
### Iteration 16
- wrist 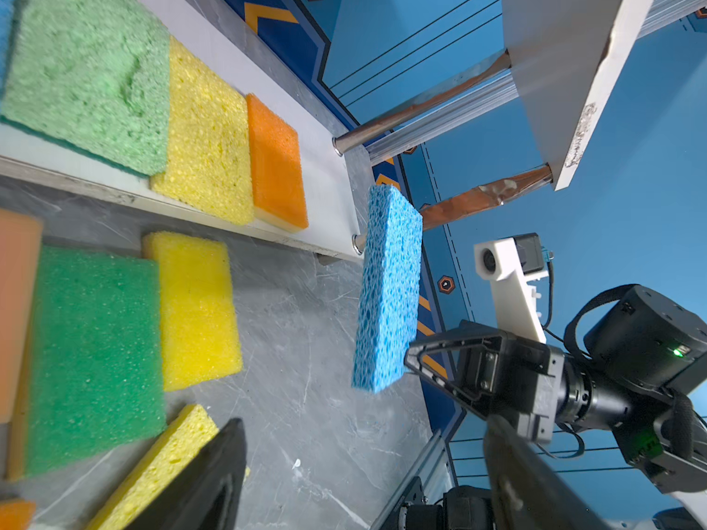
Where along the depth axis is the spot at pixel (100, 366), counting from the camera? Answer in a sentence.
Measured from the camera, the spot at pixel (100, 366) is 20 cm away.
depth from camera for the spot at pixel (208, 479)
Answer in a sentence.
The spot at pixel (208, 479) appears at a camera distance of 7 cm.

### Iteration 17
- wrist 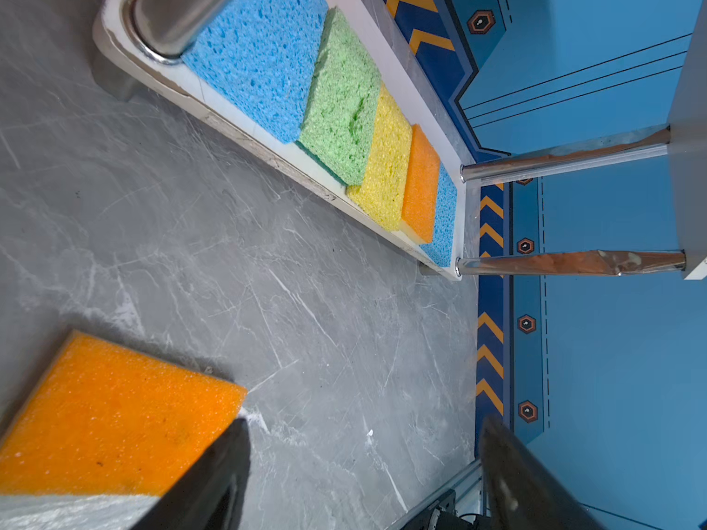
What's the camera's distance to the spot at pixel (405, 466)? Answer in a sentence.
The z-distance from the camera to the spot at pixel (405, 466) is 48 cm.
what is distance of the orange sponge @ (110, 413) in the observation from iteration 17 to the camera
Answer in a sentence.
The distance between the camera and the orange sponge @ (110, 413) in the observation from iteration 17 comes out to 18 cm.
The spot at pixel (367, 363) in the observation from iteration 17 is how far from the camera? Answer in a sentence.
From where the picture was taken, the spot at pixel (367, 363) in the observation from iteration 17 is about 41 cm away.
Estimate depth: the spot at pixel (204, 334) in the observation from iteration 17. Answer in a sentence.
The z-distance from the camera to the spot at pixel (204, 334) in the observation from iteration 17 is 24 cm.
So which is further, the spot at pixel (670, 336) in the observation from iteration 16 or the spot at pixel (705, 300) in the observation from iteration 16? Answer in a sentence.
Measured from the camera, the farther of the spot at pixel (670, 336) in the observation from iteration 16 and the spot at pixel (705, 300) in the observation from iteration 16 is the spot at pixel (705, 300) in the observation from iteration 16.
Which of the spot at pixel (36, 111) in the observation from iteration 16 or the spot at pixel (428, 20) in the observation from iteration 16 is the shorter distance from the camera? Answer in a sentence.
Comparing the spot at pixel (36, 111) in the observation from iteration 16 with the spot at pixel (428, 20) in the observation from iteration 16, the nearer to the camera is the spot at pixel (36, 111) in the observation from iteration 16.
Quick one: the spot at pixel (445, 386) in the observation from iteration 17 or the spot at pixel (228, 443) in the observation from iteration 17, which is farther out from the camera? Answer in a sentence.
Of the spot at pixel (228, 443) in the observation from iteration 17 and the spot at pixel (445, 386) in the observation from iteration 17, the more remote from the camera is the spot at pixel (445, 386) in the observation from iteration 17.
